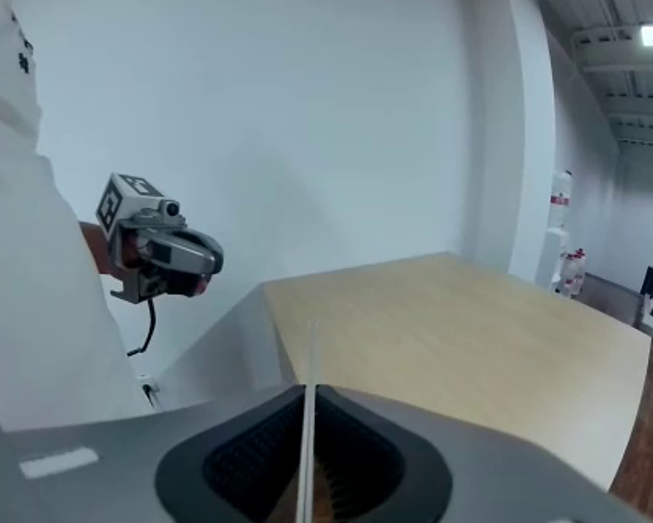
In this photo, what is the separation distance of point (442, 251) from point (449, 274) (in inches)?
13.27

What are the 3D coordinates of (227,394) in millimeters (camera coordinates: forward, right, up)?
(984, -469, -637)

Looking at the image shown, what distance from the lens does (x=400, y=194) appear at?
41.16 inches

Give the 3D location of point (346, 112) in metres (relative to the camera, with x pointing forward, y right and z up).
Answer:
(0.849, 0.085, 0.582)

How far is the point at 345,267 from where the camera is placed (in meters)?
1.036

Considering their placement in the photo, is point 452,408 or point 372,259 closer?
point 452,408

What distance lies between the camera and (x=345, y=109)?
2.765 ft

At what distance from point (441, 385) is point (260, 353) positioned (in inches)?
31.39

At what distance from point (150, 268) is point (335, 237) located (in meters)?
0.758

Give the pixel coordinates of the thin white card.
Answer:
(309,422)

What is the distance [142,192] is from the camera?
263 millimetres

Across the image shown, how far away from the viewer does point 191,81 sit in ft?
2.014

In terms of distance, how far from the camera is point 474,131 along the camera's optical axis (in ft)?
3.688

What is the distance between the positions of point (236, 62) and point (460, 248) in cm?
140.4

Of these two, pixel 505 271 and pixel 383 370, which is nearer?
pixel 383 370

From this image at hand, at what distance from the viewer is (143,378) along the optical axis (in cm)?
80.5

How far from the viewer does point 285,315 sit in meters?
0.689

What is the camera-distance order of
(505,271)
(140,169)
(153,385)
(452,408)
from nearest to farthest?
1. (452,408)
2. (140,169)
3. (153,385)
4. (505,271)
